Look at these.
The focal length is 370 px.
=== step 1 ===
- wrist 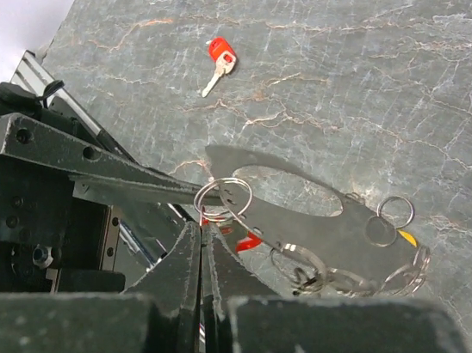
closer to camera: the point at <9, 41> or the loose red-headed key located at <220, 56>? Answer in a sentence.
Pretty sure it's the loose red-headed key located at <220, 56>.

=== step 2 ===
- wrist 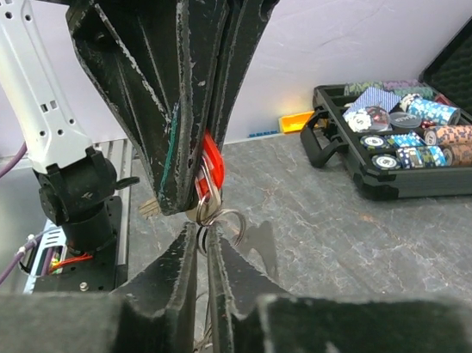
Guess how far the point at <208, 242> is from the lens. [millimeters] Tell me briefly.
Maybe 120 millimeters.

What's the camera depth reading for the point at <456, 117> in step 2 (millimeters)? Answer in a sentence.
The depth is 623 millimeters.

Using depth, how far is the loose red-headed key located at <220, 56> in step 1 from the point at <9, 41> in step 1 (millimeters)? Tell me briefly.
Roughly 516 millimeters.

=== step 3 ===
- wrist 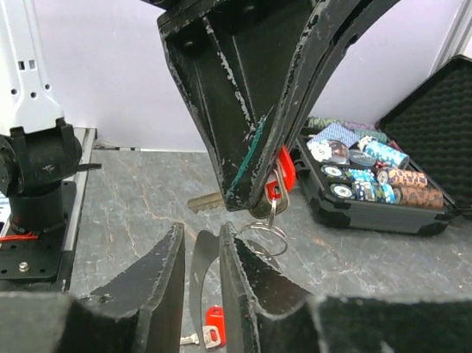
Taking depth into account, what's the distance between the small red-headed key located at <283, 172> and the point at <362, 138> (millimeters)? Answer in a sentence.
My estimate is 614 millimeters.

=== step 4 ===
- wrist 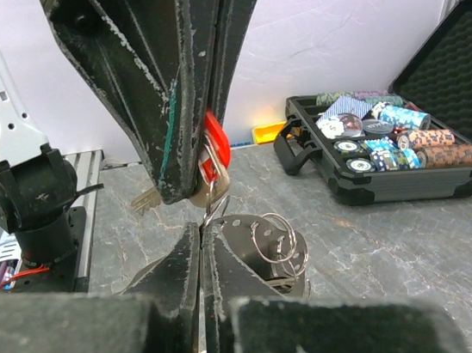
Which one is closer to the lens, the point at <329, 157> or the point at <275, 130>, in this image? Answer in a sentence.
That's the point at <329, 157>.

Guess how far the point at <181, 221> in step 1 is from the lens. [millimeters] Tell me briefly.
Somewhere near 375 millimeters.

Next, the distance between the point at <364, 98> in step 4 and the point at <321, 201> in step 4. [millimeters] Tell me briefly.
Somewhere around 263 millimeters.

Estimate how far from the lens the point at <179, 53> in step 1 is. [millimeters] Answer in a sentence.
That's 440 millimeters.

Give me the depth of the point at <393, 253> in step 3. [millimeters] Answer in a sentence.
It's 550 millimeters away.

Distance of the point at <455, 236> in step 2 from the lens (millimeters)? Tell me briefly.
493 millimeters or so.

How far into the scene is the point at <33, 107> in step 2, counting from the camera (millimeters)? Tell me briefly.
Close to 366 millimeters.

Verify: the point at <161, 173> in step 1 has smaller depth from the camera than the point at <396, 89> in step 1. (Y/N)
Y

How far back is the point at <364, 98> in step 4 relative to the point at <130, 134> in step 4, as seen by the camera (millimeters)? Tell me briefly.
by 575 millimeters

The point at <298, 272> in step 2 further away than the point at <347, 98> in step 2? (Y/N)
N

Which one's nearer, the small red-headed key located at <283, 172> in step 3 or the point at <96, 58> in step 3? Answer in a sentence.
That's the small red-headed key located at <283, 172> in step 3.

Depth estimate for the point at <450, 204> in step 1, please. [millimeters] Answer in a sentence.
It's roughly 253 millimeters from the lens.

